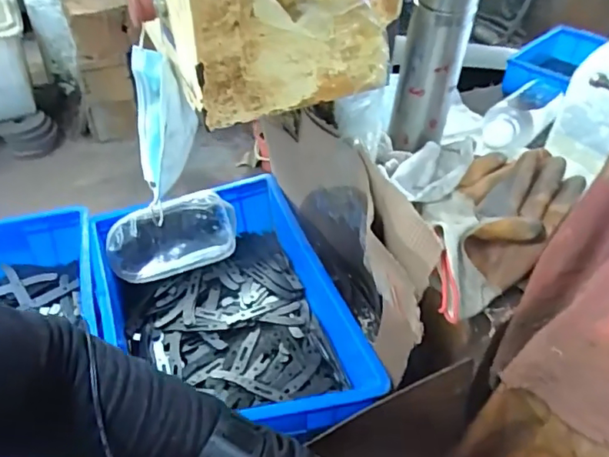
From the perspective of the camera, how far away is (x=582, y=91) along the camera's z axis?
641 millimetres

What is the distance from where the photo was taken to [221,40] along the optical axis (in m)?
0.440

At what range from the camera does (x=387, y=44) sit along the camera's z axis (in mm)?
526

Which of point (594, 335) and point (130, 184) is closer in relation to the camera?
point (594, 335)

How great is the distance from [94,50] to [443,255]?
74.06 inches

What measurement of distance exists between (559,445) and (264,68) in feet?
1.291

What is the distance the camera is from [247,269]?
0.818m

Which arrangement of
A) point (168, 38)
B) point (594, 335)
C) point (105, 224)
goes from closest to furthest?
point (594, 335), point (168, 38), point (105, 224)

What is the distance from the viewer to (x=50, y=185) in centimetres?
202.1

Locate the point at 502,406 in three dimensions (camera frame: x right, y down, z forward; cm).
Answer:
(17.8, 16.1, 50.0)

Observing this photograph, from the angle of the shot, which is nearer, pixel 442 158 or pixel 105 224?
pixel 442 158

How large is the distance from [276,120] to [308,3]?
23.6cm

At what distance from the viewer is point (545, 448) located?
450 millimetres

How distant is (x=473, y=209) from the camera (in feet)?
1.879

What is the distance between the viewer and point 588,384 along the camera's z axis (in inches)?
15.99

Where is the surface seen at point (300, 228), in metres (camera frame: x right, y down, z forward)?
(-0.007, 0.001, 0.789)

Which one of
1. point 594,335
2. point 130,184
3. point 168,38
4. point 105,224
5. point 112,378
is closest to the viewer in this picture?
point 112,378

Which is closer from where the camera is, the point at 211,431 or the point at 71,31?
the point at 211,431

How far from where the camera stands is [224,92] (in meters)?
0.476

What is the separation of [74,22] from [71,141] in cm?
44.6

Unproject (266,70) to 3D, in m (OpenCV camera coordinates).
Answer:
(-0.034, -0.142, 0.482)

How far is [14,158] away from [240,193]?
1725mm

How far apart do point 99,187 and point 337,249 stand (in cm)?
145.8
